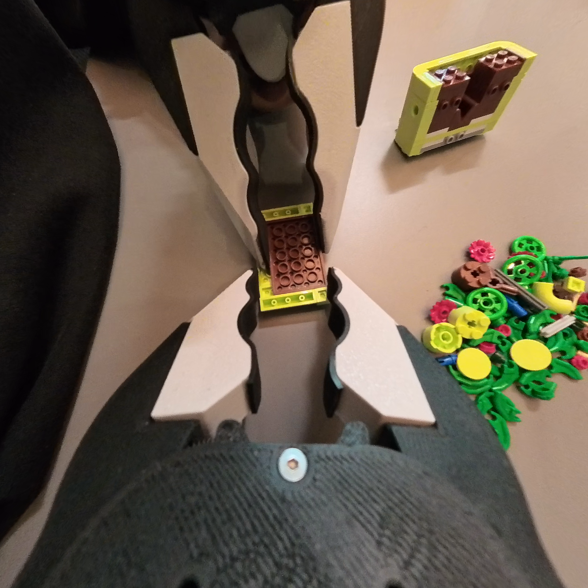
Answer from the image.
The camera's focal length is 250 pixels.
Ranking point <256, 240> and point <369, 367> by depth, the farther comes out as point <256, 240>.
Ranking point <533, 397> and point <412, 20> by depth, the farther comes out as point <412, 20>.
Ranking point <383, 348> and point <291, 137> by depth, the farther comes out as point <291, 137>.
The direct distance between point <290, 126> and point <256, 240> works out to one hundred fourteen millimetres.
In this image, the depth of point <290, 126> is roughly one hundred eighty-seven millimetres.
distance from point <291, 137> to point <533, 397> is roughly two hundred twenty-three millimetres
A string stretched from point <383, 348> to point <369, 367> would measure eleven millimetres.
